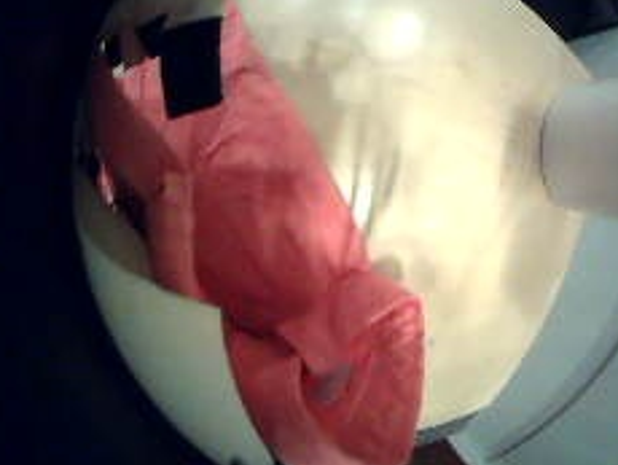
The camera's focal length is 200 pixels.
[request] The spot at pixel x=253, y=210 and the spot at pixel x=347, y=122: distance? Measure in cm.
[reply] 8.5 cm
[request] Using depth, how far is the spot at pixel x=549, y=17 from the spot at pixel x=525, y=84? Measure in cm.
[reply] 90.7 cm
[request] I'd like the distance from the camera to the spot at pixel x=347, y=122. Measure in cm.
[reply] 12.5 cm
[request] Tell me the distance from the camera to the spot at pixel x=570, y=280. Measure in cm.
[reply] 30.5 cm
